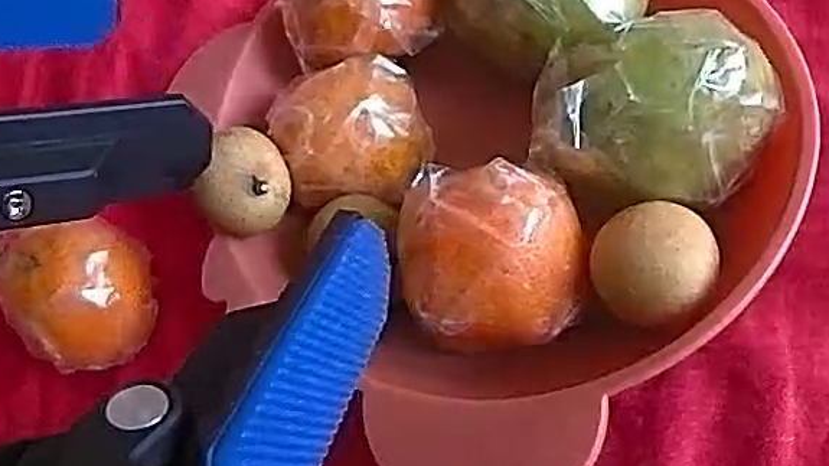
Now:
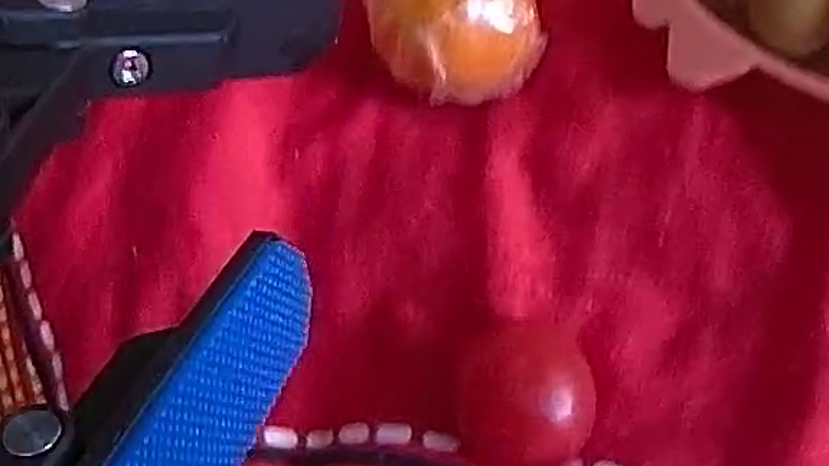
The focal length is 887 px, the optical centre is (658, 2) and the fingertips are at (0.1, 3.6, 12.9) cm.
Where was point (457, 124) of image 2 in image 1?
[93, 390]
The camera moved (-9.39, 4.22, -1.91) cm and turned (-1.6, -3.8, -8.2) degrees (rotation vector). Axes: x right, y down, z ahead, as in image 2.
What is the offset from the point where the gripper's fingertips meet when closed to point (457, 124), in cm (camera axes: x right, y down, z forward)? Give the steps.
Same point in image 1: (93, 390)
Lens distortion: too large to triangulate
Depth ≈ 20.0 cm
Right of the camera ≈ -4.7 cm
Down from the camera ≈ 2.8 cm
From the fingertips = (right, down, depth) - fingertips = (-4.7, 2.8, 20.0) - (0.1, 3.6, 12.9) = (-4.8, -0.8, 7.1) cm
Between the fingers? no
